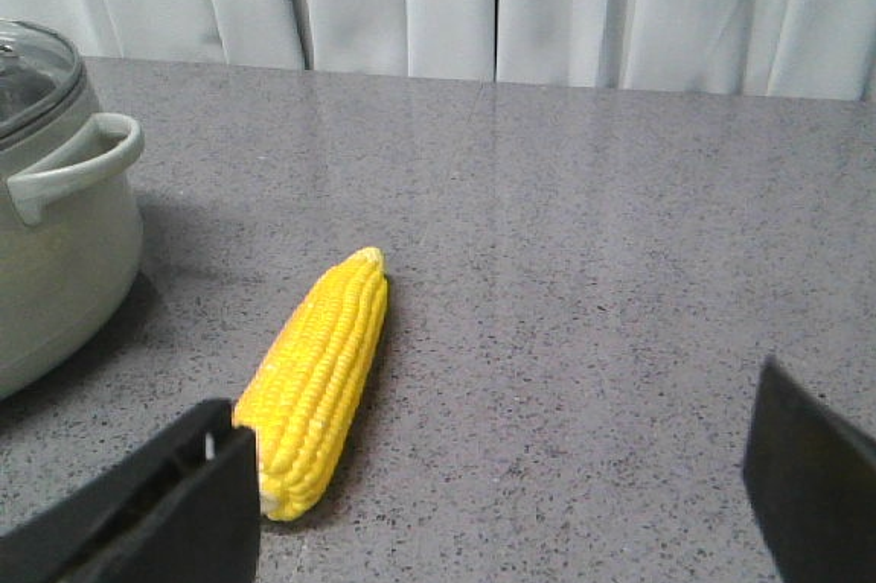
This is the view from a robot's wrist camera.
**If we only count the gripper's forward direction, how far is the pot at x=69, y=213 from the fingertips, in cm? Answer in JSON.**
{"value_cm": 24.7}

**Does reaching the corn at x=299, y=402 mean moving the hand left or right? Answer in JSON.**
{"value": "left"}

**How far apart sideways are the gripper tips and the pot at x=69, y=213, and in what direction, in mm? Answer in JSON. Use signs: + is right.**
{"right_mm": -205}

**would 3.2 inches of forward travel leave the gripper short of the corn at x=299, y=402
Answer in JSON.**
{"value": true}

